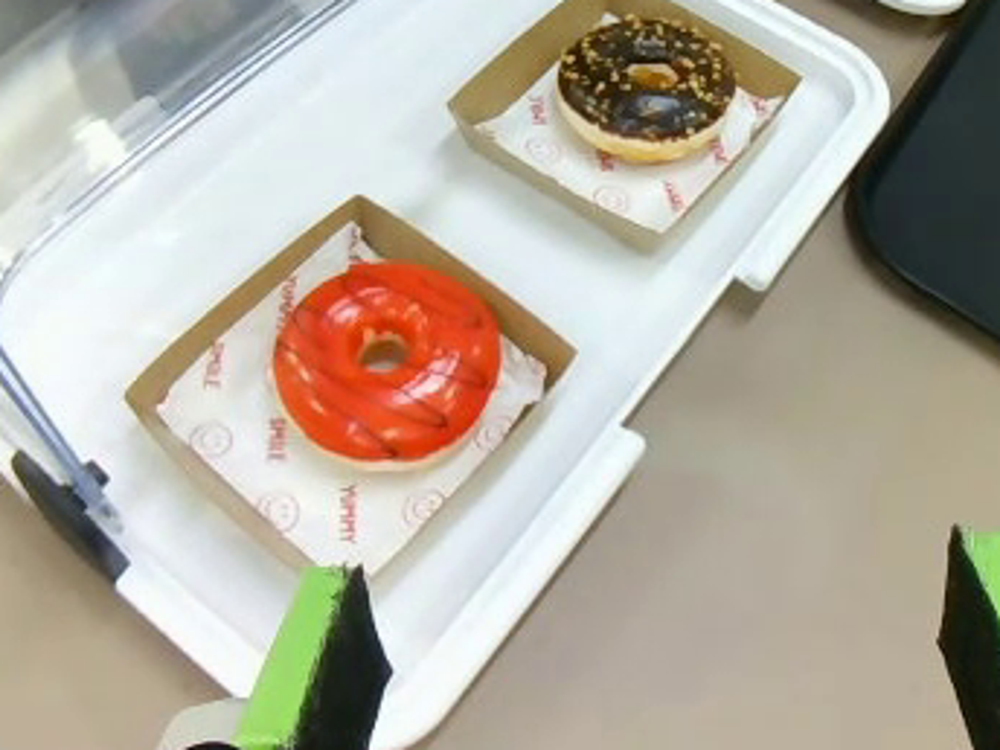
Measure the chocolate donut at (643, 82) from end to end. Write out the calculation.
Real span ≈ 9.2 cm
Edge pixels: (559, 90), (734, 90)
Span in the image = 734 − 559 = 175 px
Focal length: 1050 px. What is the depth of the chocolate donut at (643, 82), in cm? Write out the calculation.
Distance = focal length × real span ÷ span in the image = 1050 × 9.2 ÷ 175 = 55.2 cm
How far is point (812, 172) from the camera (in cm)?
53.4
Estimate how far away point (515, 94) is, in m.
0.55
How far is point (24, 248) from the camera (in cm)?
28.2
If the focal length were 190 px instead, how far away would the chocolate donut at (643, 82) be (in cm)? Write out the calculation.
Distance = focal length × real span ÷ span in the image = 190 × 9.2 ÷ 175 = 10.0 cm
